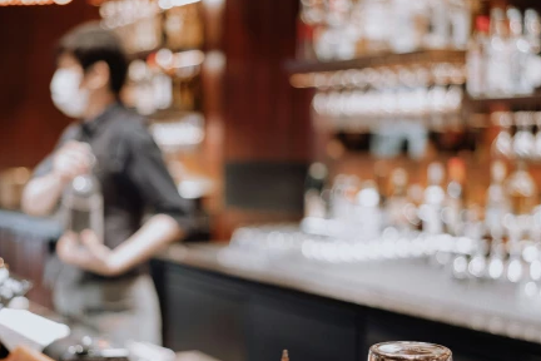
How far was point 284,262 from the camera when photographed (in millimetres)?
4258

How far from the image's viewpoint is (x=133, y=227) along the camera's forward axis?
3252mm

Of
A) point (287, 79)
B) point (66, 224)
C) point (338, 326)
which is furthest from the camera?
point (287, 79)

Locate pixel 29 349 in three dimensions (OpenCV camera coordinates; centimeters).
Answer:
(-42, 30, 159)

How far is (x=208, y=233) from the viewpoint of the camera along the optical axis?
19.0 feet

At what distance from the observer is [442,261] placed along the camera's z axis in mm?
4029

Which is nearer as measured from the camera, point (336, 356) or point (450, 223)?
point (336, 356)

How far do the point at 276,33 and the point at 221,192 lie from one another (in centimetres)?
105

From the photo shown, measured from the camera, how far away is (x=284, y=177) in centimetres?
559

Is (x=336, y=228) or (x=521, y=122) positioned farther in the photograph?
(x=336, y=228)

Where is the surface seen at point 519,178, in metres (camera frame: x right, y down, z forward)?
(1.07, -0.01, 4.02)

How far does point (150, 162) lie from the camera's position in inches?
124

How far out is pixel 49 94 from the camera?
7.72 m

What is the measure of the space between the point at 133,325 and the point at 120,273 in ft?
0.63

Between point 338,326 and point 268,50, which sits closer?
point 338,326

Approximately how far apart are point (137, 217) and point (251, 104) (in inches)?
102

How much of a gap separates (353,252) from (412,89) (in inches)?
33.5

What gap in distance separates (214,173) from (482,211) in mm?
2152

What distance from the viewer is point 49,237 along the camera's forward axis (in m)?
6.11

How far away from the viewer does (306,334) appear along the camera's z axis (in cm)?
370

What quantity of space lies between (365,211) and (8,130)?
4.17 metres

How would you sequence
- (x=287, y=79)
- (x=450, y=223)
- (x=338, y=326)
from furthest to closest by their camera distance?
(x=287, y=79)
(x=450, y=223)
(x=338, y=326)

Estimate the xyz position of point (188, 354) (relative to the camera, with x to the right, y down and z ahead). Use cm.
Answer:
(-19, 41, 216)
